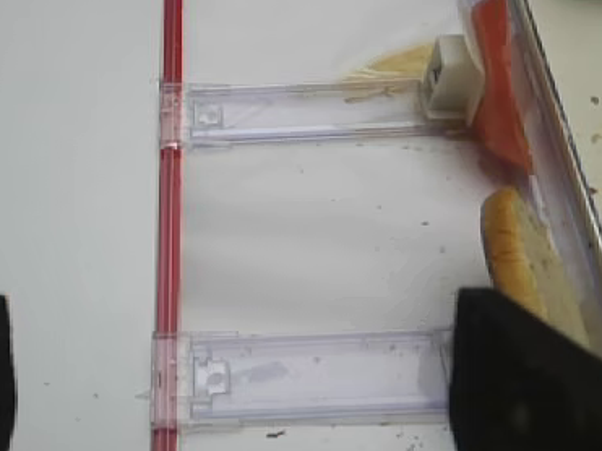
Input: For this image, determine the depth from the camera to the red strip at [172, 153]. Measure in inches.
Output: 14.7 in
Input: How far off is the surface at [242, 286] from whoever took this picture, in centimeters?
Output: 34.7 cm
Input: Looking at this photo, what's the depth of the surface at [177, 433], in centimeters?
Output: 31.4 cm
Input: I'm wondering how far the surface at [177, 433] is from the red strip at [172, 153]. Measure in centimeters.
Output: 13.1 cm
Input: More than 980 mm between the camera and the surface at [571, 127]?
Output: No
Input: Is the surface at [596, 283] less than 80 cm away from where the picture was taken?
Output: Yes
